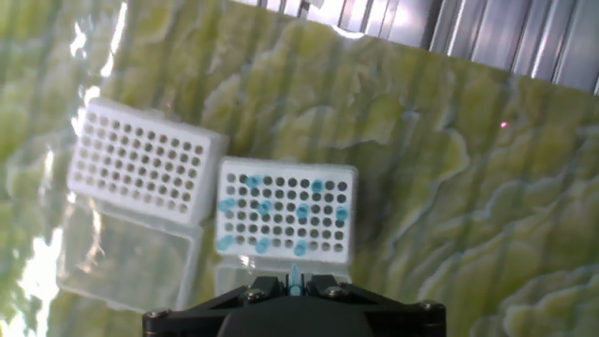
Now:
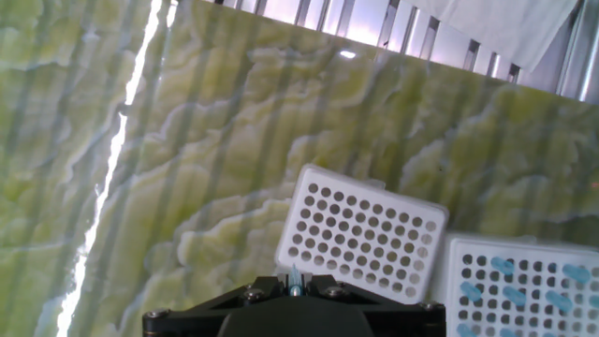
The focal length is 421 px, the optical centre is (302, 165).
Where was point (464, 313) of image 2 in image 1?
[230, 225]
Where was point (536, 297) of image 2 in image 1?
[291, 209]
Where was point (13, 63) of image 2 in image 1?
out of view
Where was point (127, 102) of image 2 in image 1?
out of view
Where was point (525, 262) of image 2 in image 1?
[281, 179]
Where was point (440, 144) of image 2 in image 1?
[237, 79]
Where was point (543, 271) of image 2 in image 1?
[296, 187]
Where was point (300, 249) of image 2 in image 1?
[84, 174]
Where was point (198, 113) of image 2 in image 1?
[13, 52]
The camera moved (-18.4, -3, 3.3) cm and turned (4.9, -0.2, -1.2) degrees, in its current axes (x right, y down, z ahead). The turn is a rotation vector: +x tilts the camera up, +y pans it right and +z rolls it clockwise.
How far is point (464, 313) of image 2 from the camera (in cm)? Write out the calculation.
Same point in image 1: (230, 225)
Lens distortion: small
Without the rotation = (230, 225) rotated by (-4.9, 0.2, 1.2) degrees = (229, 261)
Disparity in x = 229 − 464 = -235 px
Pixels from centre = 229 − 302 = -73 px
Depth = (focal length × move right − pixels from centre × move ahead) ÷ disparity = (421 × (-18.4) − (-73) × 3.3) ÷ (-235) = (-7746.4 − (-240.9)) ÷ (-235) = -7505.5 ÷ (-235) = 31.9 cm
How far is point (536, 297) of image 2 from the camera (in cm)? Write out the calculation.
Same point in image 1: (291, 209)
Lens distortion: small
Without the rotation = (291, 209) rotated by (-4.9, 0.2, 1.2) degrees = (291, 246)
Disparity in x = 291 − 536 = -245 px
Pixels from centre = 291 − 302 = -11 px
Depth = (focal length × move right − pixels from centre × move ahead) ÷ disparity = (421 × (-18.4) − (-11) × 3.3) ÷ (-245) = (-7746.4 − (-36.3)) ÷ (-245) = -7710.1 ÷ (-245) = 31.5 cm
